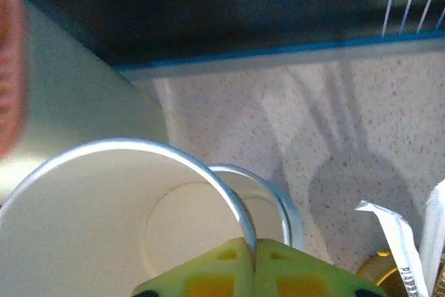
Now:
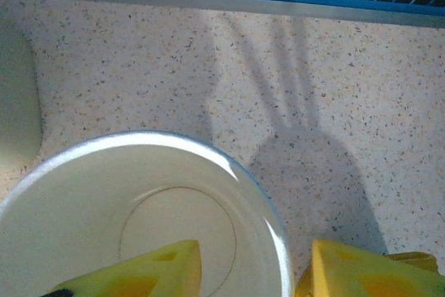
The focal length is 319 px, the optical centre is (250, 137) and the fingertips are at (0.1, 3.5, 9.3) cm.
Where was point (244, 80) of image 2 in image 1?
[303, 116]
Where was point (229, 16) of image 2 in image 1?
[290, 69]
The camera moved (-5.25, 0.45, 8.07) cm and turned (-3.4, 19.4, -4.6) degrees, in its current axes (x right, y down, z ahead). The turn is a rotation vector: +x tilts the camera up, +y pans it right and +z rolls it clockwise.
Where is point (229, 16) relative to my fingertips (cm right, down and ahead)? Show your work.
Match in image 1: (290, 69)
Lens distortion: small
Corrected for the turn = (290, 69) rotated by (3.4, -19.4, 4.6) degrees = (187, 47)
Shift in x = 187 - 229 = -42 px
Pixels from centre = 187 - 250 = -63 px
Depth = (focal length × move right - pixels from centre × move ahead) / shift = (319 × (-5.25) - (-63) × 8.07) / (-42) = (-1674.75 - (-508.41)) / (-42) = -1166.34 / (-42) = 27.8 cm
Right of the camera = (x - centre x) × depth / focal length = (229 - 250) × 27.8 / 319 = -1.8 cm
Down from the camera = (y - centre y) × depth / focal length = (16 - 137) × 27.8 / 319 = -10.5 cm
From the fingertips = (right, down, depth) - fingertips = (-1.8, -10.5, 27.8) - (0.1, 3.5, 9.3) = (-1.9, -14.0, 18.5) cm
Is that point where the fingertips would close? no
